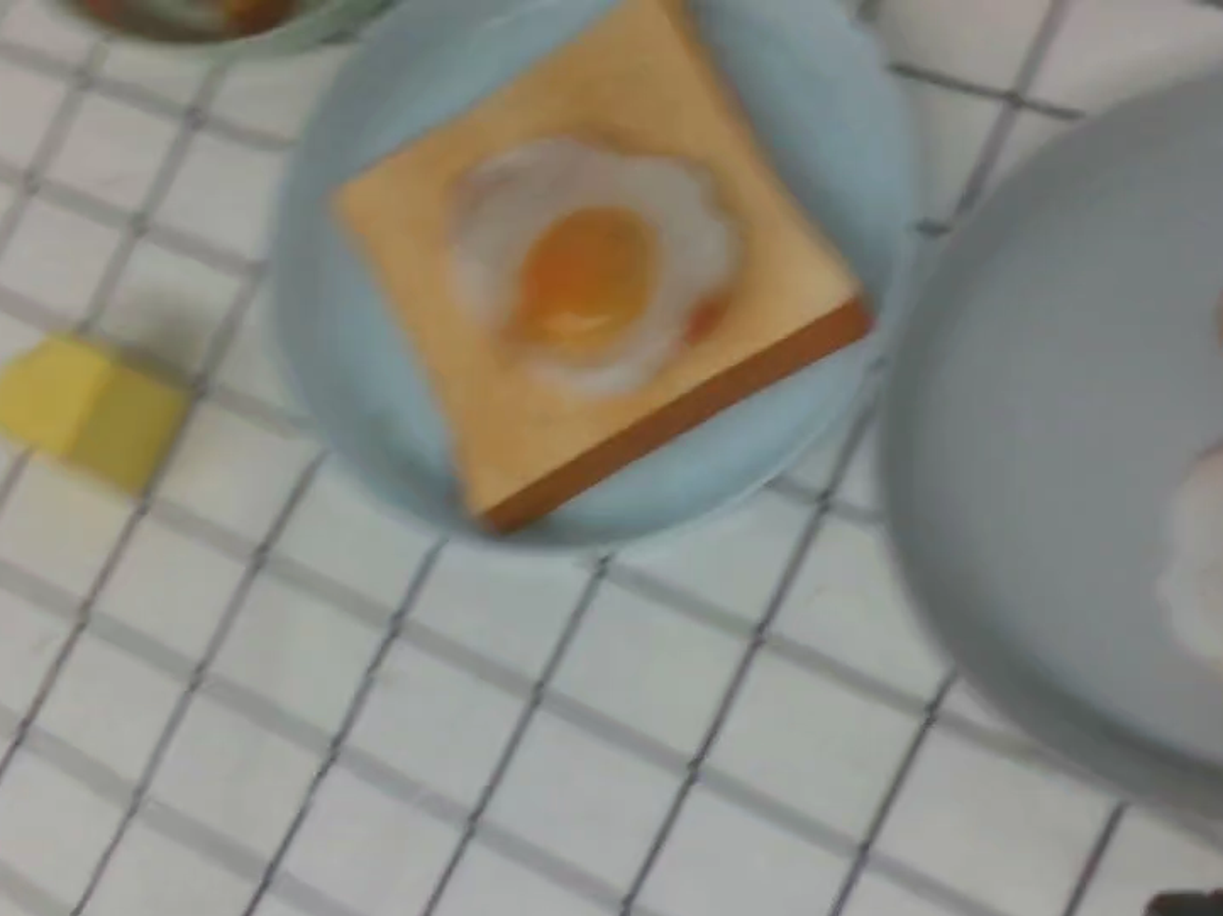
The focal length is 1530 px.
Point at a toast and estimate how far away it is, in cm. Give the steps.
Position in the image: (624, 90)
Edges: (418, 350), (763, 156)
Size in the image = √((763 − 418)² + (350 − 156)²) = 396 px
Real size ≈ 10.6 cm
Distance = focal length × real size / size in the image = 1530 × 10.6 / 396 = 41.0 cm
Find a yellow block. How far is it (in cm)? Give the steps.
Position in the image: (75, 403)
Edges: (58, 460), (111, 354)
Size in the image = √((111 − 58)² + (460 − 354)²) = 119 px
Real size ≈ 3.4 cm
Distance = focal length × real size / size in the image = 1530 × 3.4 / 119 = 43.7 cm
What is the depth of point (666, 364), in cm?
39.5
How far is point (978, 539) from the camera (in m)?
0.38
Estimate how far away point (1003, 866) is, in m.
0.37
